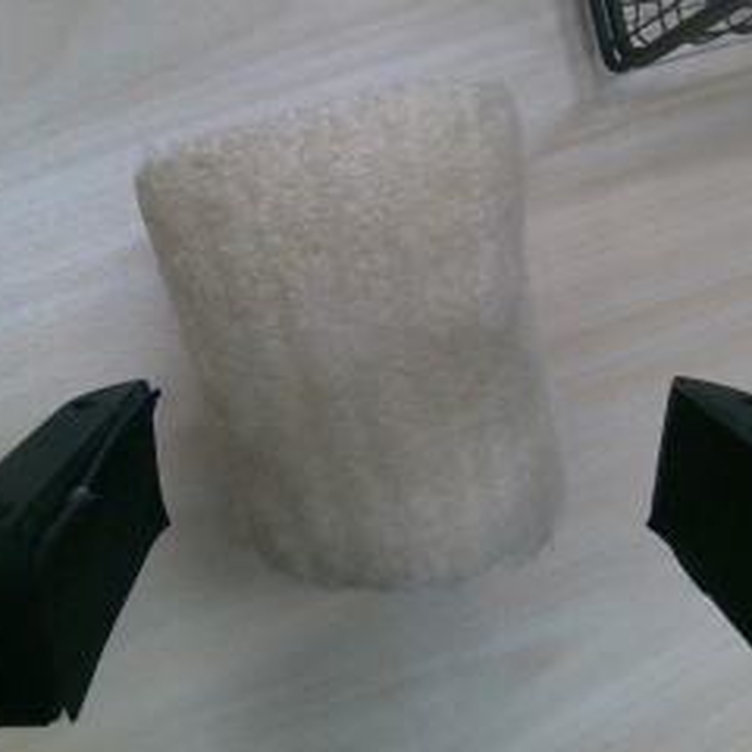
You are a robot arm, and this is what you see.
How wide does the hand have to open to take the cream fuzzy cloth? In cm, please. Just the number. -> 5.2
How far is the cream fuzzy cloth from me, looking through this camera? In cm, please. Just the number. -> 9.2
